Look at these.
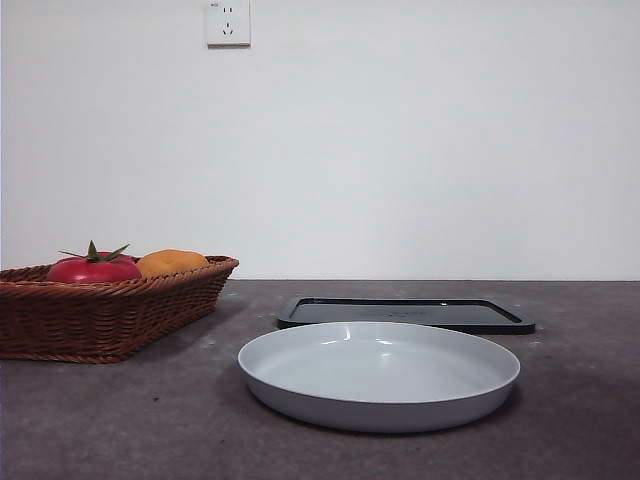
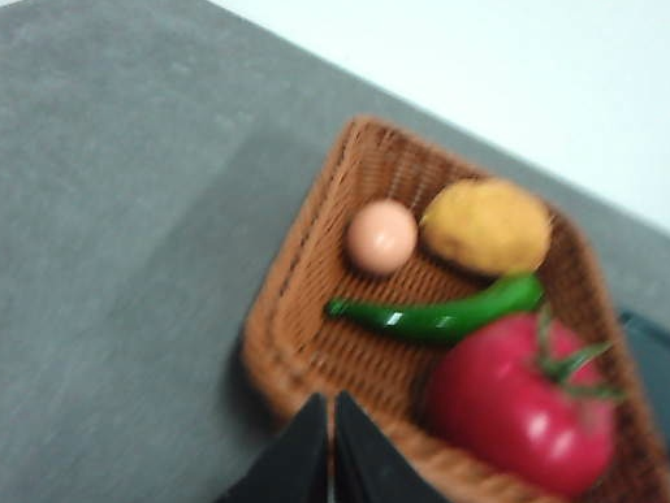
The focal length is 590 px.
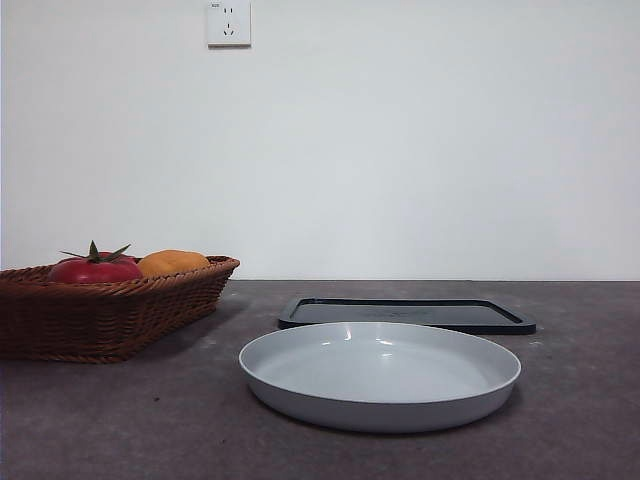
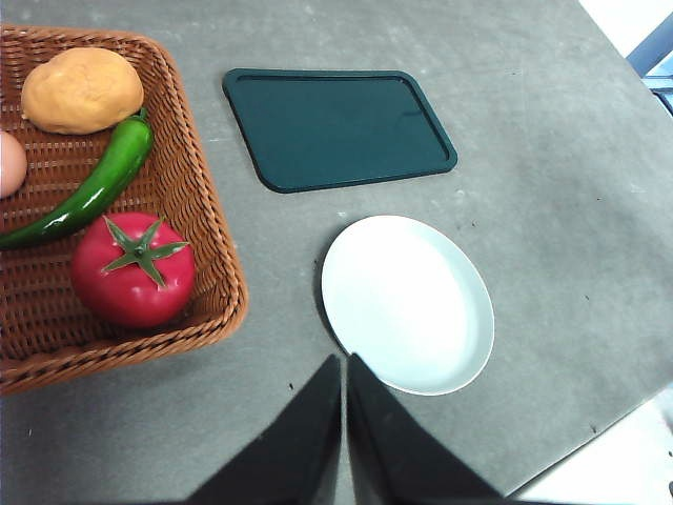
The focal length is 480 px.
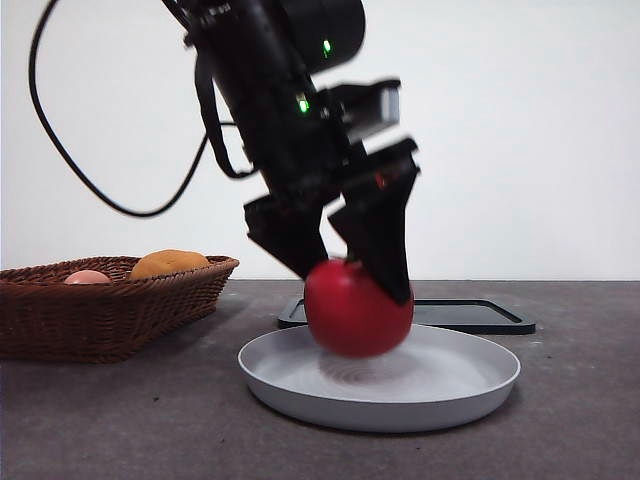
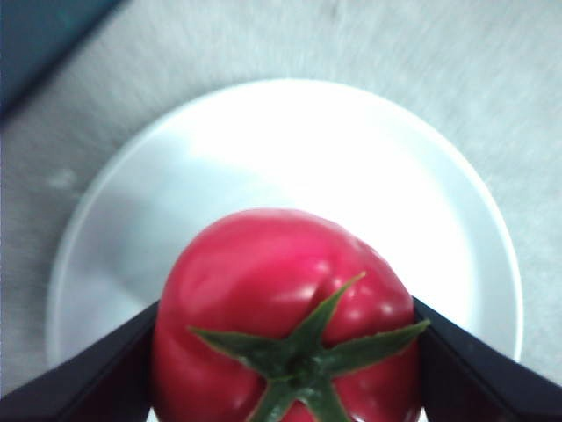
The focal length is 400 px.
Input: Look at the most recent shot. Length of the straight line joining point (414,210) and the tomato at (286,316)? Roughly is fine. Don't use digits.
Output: Twelve centimetres.
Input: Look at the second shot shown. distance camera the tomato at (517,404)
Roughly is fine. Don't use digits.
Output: Twenty-four centimetres.
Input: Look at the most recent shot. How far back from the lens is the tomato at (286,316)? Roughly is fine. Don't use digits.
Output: Eight centimetres.
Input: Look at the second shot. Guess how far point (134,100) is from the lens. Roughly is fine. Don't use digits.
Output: Forty-four centimetres.
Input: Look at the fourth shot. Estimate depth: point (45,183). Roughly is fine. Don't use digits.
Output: Thirty-nine centimetres.
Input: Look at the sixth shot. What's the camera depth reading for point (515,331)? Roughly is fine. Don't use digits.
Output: Seventeen centimetres.
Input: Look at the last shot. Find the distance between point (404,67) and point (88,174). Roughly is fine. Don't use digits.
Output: Sixteen centimetres.
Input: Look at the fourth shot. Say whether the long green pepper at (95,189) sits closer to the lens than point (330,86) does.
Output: Yes.
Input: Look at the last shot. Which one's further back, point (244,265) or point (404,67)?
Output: Point (404,67).
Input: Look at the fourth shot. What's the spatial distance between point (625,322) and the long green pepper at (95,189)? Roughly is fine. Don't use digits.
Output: Sixty centimetres.
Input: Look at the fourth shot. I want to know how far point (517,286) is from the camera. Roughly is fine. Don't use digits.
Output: Fifty-five centimetres.
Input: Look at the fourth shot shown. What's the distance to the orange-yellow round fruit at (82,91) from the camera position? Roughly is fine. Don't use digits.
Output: Thirty-eight centimetres.
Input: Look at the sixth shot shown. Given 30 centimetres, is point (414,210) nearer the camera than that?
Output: Yes.
